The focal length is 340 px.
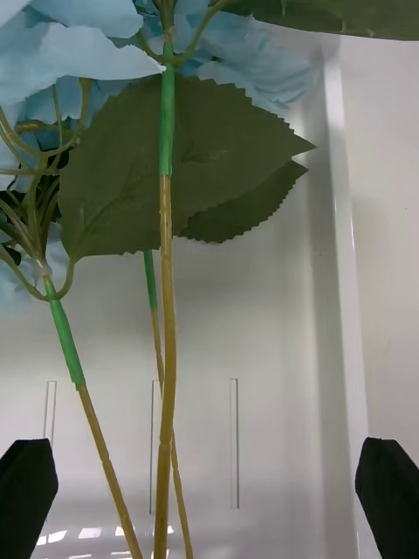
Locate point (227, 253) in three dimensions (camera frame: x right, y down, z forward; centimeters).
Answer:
(1.3, -1.7, 23.1)

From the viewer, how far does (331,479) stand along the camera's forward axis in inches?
8.28

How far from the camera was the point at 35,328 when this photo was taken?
20.5cm

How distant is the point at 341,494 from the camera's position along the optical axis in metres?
0.200

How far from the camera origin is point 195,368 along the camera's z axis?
215 mm

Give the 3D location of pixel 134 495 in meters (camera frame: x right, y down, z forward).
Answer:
(-0.042, 0.126, 0.197)

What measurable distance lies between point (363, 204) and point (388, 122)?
3.06 inches

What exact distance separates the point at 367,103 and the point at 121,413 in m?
0.296

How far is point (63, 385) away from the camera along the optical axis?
20.2 cm

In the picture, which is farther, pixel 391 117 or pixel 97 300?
pixel 391 117

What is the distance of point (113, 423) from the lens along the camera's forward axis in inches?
7.97

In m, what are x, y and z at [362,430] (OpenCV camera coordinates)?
(0.090, 0.087, 0.196)

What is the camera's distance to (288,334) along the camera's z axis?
0.748 ft

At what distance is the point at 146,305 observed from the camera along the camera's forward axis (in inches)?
8.54

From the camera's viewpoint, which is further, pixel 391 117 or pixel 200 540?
pixel 391 117

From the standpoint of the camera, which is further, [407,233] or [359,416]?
[407,233]

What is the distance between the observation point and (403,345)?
244 mm

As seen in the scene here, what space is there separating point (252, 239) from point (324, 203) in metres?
0.053

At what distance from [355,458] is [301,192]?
175mm

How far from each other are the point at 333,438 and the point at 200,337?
10.3 centimetres

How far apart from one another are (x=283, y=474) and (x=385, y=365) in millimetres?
103
